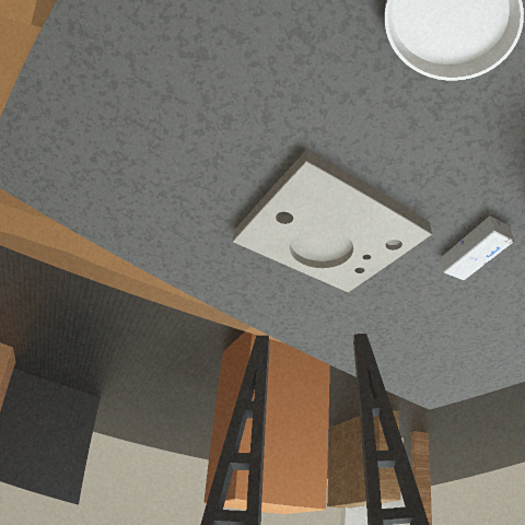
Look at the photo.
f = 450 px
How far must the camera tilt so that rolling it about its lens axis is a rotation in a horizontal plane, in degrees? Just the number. 54
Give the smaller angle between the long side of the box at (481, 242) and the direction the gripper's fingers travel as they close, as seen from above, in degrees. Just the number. 63
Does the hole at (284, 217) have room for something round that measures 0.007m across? Yep
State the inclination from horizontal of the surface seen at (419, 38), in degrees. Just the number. 0
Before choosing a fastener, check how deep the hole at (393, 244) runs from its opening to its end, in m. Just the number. 0.005
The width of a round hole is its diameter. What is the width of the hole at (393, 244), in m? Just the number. 0.013
